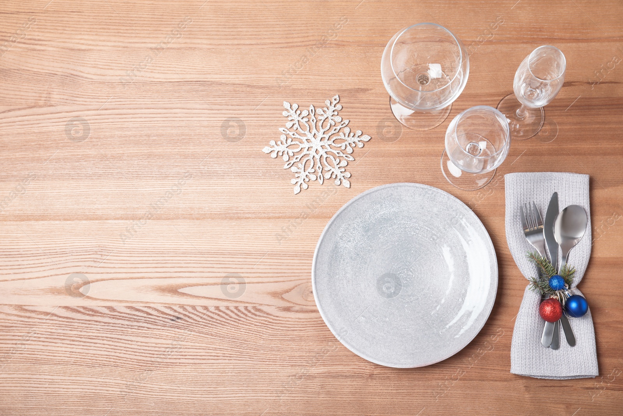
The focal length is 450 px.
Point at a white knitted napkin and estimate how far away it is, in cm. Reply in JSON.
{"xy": [577, 258], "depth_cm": 64.9}
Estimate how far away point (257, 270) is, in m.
0.67
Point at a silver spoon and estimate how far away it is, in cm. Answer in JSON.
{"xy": [567, 241], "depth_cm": 64.8}
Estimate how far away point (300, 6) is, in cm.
72.4
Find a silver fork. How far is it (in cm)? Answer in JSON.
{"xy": [539, 245], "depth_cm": 65.1}
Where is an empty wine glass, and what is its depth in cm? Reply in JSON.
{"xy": [424, 74], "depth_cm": 65.2}
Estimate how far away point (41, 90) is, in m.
0.73
